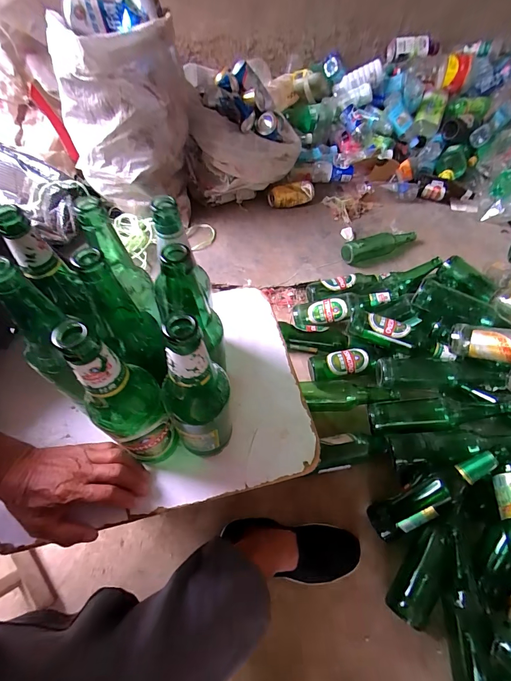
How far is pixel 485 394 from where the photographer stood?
2.316 ft

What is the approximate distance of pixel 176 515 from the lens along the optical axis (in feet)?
2.058

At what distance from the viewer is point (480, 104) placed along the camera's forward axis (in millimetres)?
1190

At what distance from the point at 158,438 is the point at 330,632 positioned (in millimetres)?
500

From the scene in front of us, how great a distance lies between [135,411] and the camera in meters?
0.305

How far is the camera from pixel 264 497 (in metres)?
0.665

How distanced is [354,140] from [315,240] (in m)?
0.459

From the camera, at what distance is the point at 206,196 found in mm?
1080

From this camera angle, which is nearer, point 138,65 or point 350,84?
point 138,65

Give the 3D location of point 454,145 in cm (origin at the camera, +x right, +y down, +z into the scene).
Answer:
(71.4, -69.9, 117.4)

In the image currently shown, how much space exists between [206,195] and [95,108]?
0.380 meters

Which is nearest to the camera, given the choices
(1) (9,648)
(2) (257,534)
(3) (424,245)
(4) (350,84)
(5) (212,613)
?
(1) (9,648)

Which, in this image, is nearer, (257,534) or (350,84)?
(257,534)

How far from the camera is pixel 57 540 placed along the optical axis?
36.5cm

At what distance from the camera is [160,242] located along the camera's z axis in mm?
971

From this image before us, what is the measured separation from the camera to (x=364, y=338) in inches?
31.19

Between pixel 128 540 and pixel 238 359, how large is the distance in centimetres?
41.1

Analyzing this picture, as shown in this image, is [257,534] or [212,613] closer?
[212,613]

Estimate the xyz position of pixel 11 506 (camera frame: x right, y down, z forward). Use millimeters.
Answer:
(-269, 184, 362)

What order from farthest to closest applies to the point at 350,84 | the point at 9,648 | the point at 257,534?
the point at 350,84, the point at 257,534, the point at 9,648

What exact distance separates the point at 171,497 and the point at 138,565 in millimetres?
301

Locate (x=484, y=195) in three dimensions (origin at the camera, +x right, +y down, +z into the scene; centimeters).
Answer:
(78.7, -50.0, 112.8)

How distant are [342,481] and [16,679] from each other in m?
0.571
